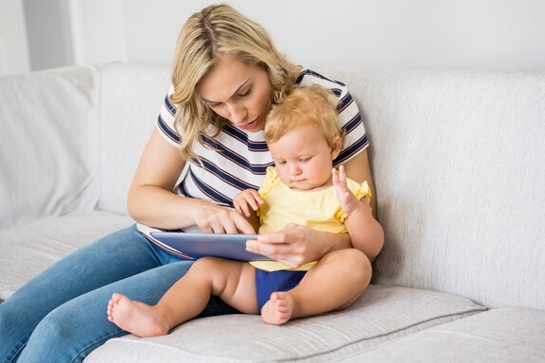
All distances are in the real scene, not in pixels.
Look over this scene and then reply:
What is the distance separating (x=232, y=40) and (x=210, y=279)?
0.53 m

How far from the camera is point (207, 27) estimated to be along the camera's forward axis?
1.79 metres

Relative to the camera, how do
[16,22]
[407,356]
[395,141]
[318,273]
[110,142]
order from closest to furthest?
1. [407,356]
2. [318,273]
3. [395,141]
4. [110,142]
5. [16,22]

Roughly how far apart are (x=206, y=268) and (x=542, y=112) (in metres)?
0.79

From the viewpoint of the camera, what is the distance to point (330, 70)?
7.09 ft

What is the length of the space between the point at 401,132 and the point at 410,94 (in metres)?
0.10

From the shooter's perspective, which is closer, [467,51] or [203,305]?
[203,305]

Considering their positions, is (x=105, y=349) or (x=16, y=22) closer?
(x=105, y=349)

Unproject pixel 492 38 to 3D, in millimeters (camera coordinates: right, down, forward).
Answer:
(571, -372, 2057)

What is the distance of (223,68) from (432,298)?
69 cm

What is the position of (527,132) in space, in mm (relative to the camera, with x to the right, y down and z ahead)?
(543, -104, 1688)

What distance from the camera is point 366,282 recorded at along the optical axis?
5.45ft

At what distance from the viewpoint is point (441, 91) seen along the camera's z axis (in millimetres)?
1871

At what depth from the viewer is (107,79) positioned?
2.85 meters

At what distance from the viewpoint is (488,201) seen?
174 centimetres

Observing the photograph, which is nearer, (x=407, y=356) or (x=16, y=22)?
(x=407, y=356)

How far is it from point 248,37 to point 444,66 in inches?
26.5

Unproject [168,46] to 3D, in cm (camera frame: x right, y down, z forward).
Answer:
(-42, -54, 321)

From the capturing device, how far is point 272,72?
1.80 m

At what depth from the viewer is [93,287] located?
1.88 meters

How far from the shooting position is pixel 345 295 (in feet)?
5.33

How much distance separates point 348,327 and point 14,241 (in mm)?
1311

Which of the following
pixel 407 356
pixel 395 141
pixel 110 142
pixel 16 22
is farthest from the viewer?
pixel 16 22
